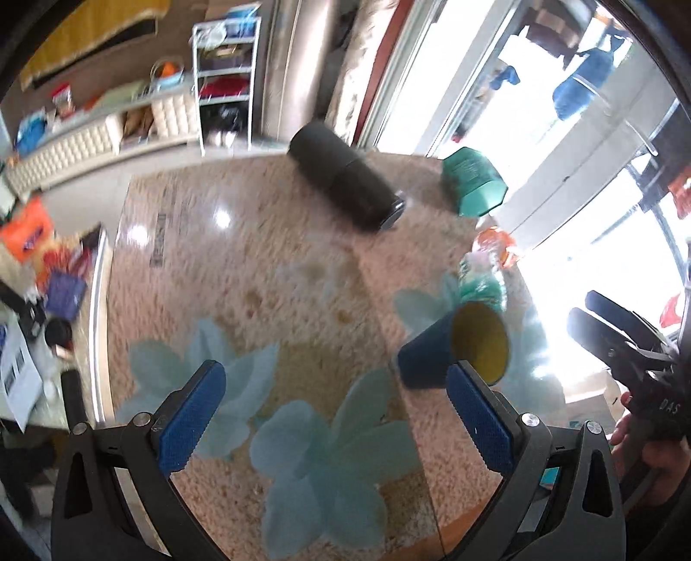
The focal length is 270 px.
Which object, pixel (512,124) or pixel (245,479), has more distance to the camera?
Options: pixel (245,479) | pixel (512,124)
pixel (512,124)
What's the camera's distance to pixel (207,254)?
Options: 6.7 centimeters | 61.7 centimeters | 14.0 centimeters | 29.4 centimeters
29.4 centimeters
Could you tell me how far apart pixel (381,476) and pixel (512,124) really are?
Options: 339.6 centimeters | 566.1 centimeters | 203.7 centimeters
203.7 centimeters
